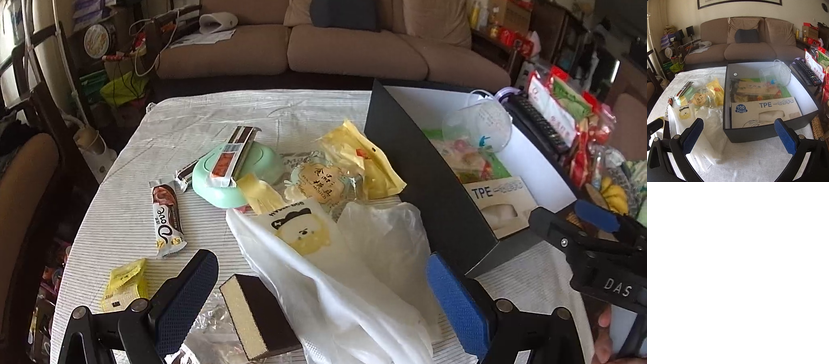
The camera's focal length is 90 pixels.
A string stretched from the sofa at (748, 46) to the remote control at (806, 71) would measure 89.0cm.
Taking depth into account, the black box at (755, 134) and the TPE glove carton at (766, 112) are 11.5cm apart.
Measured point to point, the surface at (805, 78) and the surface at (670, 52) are 201.6cm apart.
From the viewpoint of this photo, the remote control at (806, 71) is 29.0cm away.
